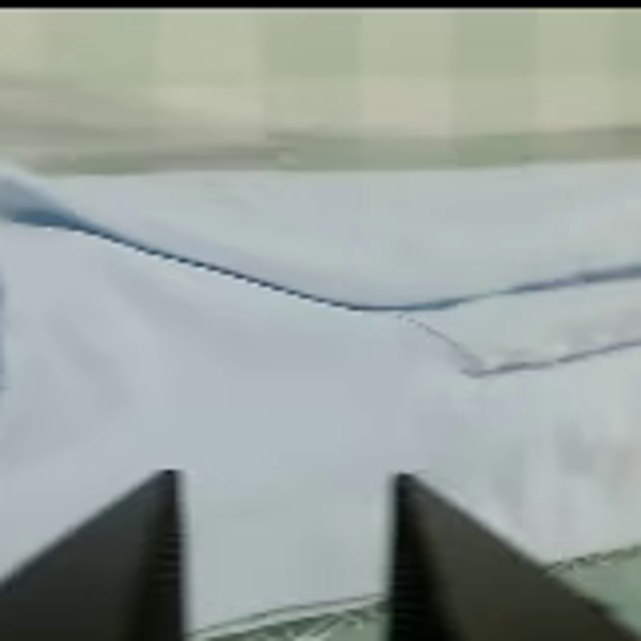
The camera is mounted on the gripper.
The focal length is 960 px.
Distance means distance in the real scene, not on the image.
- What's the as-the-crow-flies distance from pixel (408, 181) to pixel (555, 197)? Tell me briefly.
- About 6.8 cm, straight-line.
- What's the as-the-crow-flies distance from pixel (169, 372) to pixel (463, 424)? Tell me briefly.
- About 12.4 cm, straight-line.
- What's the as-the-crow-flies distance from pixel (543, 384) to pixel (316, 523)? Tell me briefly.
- About 11.3 cm, straight-line.
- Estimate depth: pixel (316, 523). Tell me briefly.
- Depth: 36.5 cm.
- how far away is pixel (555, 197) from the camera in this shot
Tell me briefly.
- 39.6 cm from the camera.
